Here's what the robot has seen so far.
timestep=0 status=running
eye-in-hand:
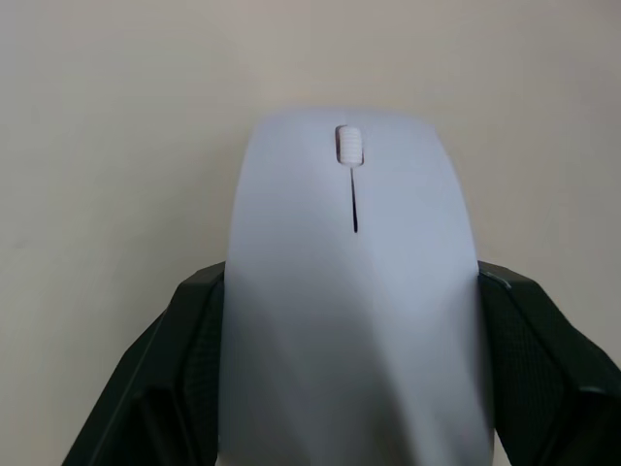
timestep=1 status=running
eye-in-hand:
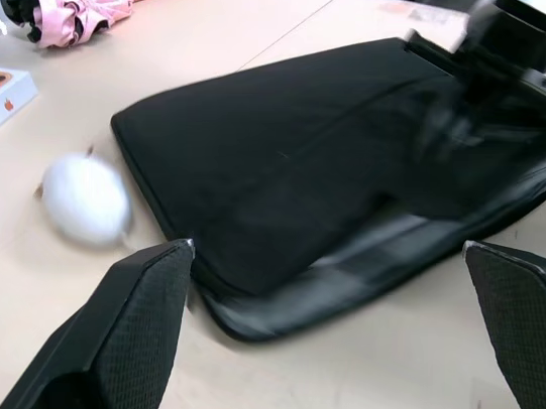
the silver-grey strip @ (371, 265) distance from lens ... 0.275 metres.
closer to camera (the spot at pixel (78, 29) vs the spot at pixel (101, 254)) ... The spot at pixel (101, 254).
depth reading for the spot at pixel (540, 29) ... 0.210 metres.
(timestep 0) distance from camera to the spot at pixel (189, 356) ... 0.064 metres.
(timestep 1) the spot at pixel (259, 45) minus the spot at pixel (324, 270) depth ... 0.294 metres.
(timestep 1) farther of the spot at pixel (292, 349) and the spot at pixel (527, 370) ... The spot at pixel (292, 349).
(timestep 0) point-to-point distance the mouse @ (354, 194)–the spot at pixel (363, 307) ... 0.027 metres.
